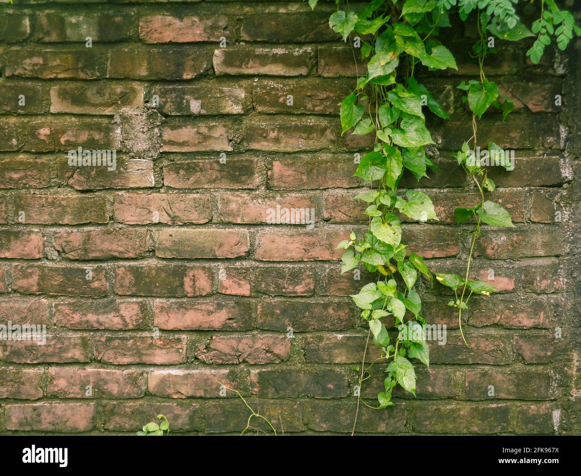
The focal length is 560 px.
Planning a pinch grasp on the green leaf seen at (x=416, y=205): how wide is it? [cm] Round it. 6 cm.
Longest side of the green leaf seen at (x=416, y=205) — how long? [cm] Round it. 10 cm.
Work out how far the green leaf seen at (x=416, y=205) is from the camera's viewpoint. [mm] 1228 mm.
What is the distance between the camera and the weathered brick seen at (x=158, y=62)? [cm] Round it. 126 cm.
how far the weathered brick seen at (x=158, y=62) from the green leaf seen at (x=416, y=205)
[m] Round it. 0.66 m.
